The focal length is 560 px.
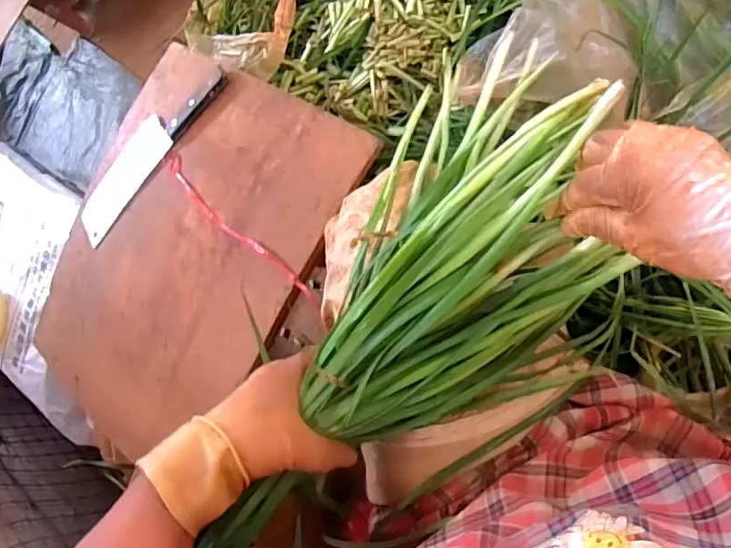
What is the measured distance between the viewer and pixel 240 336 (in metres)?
0.560

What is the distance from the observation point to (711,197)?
0.714 feet

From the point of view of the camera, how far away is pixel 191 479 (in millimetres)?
292

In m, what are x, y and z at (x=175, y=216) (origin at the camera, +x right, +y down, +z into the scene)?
(-0.223, -0.069, 0.616)

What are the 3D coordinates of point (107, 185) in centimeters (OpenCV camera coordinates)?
(-34.6, -12.1, 66.9)

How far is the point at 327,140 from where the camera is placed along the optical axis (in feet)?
1.823

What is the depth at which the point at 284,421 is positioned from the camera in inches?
12.55

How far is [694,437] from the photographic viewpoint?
1.056ft

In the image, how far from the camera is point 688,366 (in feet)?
1.682

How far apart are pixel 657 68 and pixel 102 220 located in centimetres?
68.5

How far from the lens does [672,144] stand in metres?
0.232

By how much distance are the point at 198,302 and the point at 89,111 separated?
2.690 ft

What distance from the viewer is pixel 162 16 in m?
1.080

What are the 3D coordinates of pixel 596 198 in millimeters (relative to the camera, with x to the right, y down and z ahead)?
(115, -41, 263)
